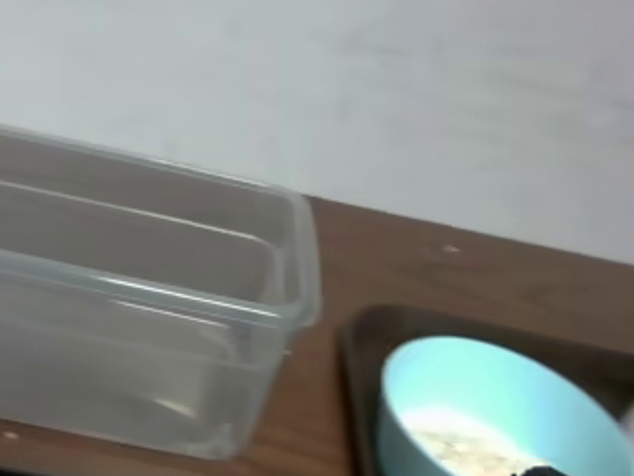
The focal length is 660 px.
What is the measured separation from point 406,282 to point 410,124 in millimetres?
153

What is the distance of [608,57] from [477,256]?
0.620 ft

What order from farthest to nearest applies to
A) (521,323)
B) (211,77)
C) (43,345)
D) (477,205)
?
(477,205), (211,77), (521,323), (43,345)

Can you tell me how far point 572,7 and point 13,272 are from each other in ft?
1.621

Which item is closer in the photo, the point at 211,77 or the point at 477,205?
the point at 211,77

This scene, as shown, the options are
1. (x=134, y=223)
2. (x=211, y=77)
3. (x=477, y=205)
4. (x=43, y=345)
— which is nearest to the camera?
(x=43, y=345)

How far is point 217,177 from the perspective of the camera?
0.375 metres

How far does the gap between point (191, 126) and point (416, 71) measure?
0.649 feet

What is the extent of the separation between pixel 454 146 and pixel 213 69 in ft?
0.731

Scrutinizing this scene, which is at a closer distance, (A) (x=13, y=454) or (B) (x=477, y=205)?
(A) (x=13, y=454)

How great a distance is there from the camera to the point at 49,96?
1.861 feet

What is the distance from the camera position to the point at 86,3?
53.4 cm

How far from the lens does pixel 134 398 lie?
29.0 cm

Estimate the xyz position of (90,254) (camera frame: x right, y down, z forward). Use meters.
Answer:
(-0.137, 0.009, 0.381)

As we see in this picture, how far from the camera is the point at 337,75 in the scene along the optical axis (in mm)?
579

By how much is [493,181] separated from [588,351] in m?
0.200

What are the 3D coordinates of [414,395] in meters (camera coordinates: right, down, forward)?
(0.052, 0.089, 0.380)

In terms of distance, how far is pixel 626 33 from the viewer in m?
0.584

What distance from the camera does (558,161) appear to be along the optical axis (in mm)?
630

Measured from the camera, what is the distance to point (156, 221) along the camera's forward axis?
0.377 metres

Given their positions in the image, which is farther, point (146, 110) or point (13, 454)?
point (146, 110)

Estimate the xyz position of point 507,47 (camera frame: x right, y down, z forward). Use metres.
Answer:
(0.150, -0.154, 0.580)

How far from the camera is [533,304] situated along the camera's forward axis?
55.7 cm
